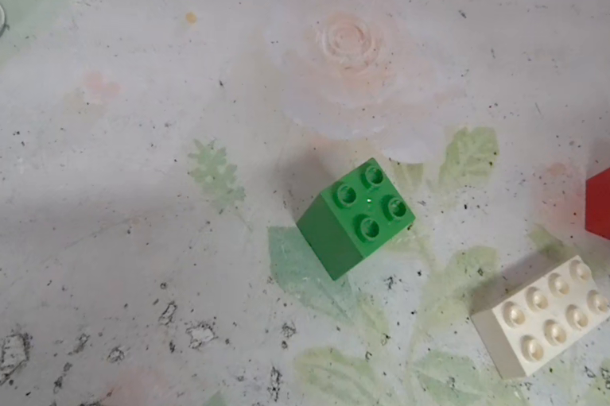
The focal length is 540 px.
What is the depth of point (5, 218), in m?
0.217
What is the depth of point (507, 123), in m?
0.320
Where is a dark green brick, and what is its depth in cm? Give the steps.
Location: (359, 214)
Edge pixels: (330, 187), (376, 250)
Size in the image = sqrt((376 - 330)^2 + (250 - 187)^2) = 78 px
Physical size: about 3.1 cm
Distance from the camera = focal length * physical size / size in the image = 540 * 3.1 / 78 = 21.5 cm
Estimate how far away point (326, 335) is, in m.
0.239
